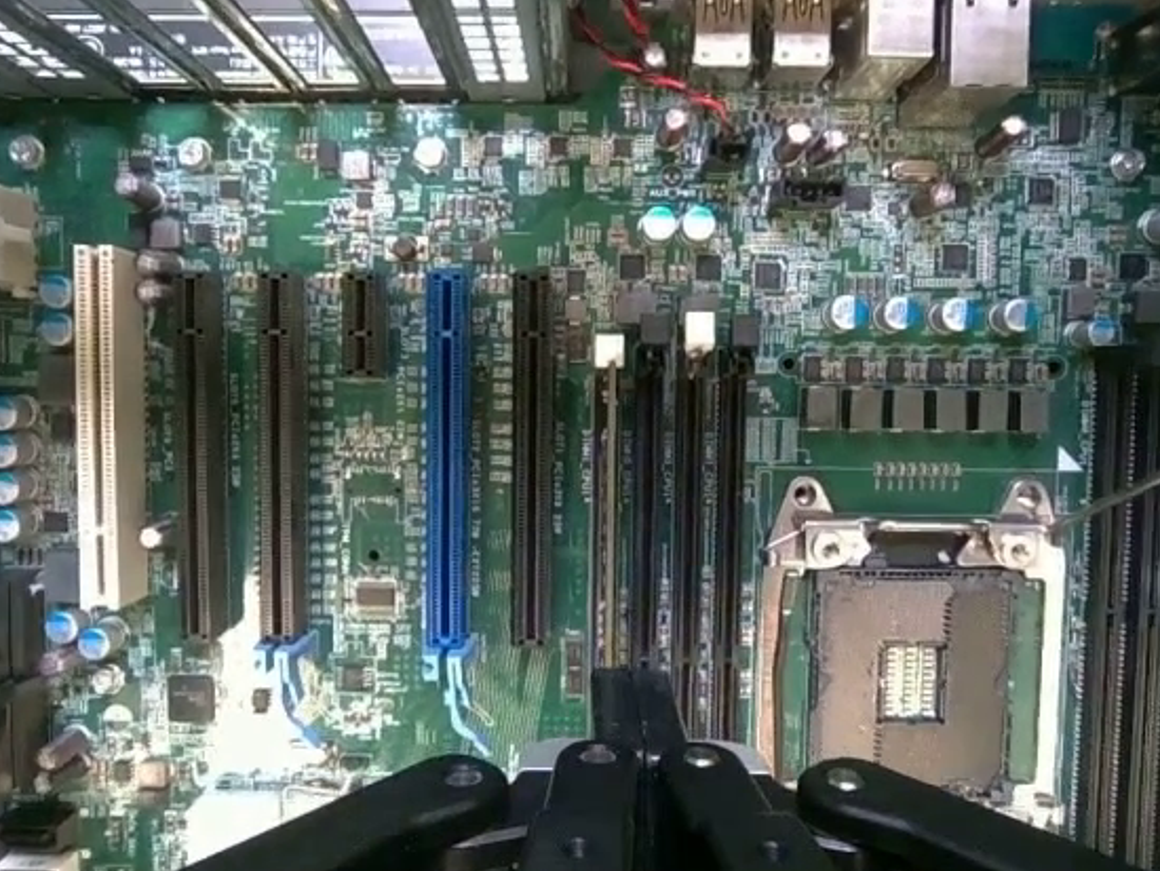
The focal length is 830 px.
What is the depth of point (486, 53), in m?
0.17
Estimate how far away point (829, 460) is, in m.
0.21
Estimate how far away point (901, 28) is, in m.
0.17
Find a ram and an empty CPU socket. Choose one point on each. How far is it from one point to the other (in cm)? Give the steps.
Ram: pixel (614, 536), depth ≈ 20.7 cm
Empty CPU socket: pixel (907, 663), depth ≈ 20.7 cm
Difference in the image plane ≈ 8.0 cm
Depth difference = 20.7 - 20.7 = 0.0 cm
Total distance = sqrt(difference in the image plane^2 + depth difference^2) = sqrt(8.0^2 + 0.0^2) = 8.0 cm
